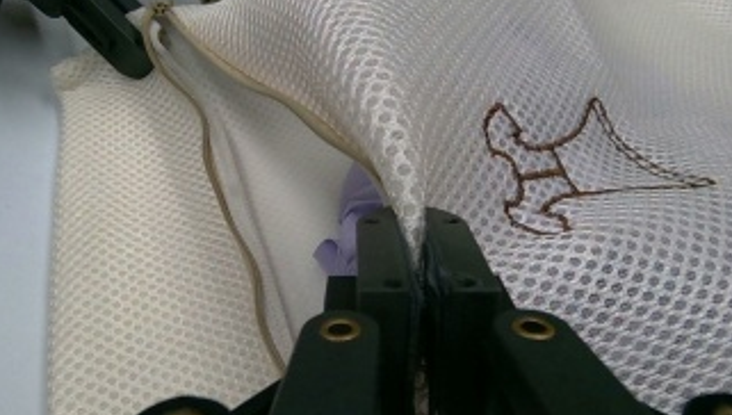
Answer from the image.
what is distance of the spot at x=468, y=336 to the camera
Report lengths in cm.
About 7.6 cm.
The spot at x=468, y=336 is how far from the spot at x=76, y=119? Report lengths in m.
About 0.233 m.
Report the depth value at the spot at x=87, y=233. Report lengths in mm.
About 202 mm.
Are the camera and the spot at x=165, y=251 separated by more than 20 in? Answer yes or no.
No.
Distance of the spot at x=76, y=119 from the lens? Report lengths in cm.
About 23.8 cm.
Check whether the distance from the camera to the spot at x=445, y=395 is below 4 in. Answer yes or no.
Yes.
